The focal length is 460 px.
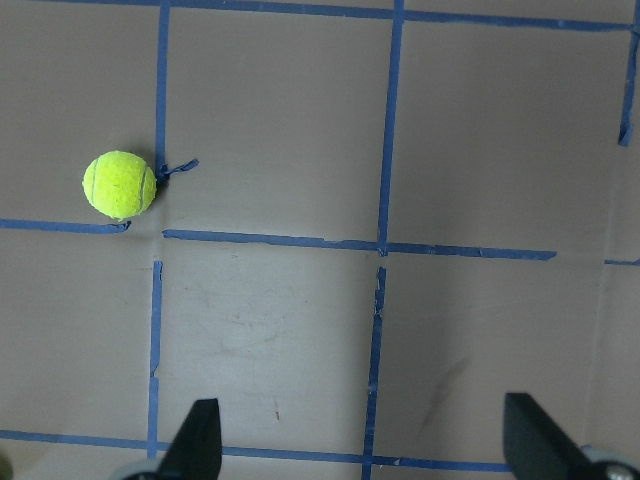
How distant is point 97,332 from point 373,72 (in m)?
0.408

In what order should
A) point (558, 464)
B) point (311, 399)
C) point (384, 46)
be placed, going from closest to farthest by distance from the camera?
point (558, 464), point (384, 46), point (311, 399)

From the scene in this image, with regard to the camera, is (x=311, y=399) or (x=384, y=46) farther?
(x=311, y=399)

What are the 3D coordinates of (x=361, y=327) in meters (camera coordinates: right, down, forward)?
(0.040, 0.096, 0.503)

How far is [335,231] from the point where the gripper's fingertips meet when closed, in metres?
0.340

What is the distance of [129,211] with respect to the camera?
1.474ft

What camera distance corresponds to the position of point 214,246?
497 millimetres

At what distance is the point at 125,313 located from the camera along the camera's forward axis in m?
0.505

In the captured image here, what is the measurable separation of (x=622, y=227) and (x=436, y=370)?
249 millimetres

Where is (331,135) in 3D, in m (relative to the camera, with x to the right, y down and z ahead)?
(0.007, -0.109, 0.485)

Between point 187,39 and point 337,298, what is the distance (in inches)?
12.33

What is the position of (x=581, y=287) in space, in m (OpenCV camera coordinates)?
(0.276, 0.052, 0.495)

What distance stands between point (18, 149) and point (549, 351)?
0.610 m

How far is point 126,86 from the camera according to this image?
1.584 feet

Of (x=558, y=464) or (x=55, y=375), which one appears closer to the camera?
(x=558, y=464)

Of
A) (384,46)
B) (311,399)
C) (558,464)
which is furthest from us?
(311,399)

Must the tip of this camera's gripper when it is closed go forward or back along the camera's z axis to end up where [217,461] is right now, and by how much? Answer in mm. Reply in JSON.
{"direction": "back", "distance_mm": 19}

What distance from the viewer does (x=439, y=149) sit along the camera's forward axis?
1.590ft

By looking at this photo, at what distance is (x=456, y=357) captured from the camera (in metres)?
0.504

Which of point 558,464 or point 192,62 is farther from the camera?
point 192,62

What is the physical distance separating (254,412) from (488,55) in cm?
45.6

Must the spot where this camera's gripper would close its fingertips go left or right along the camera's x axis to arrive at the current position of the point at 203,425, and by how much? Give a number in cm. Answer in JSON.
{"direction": "left", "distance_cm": 4.5}

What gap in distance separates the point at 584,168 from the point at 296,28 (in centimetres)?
33.4

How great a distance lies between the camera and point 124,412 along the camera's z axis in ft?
1.691

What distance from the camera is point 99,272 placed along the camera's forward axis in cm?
50.1

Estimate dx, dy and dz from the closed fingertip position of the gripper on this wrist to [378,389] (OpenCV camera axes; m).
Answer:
(0.048, 0.107, 0.348)

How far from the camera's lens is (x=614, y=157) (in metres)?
0.483
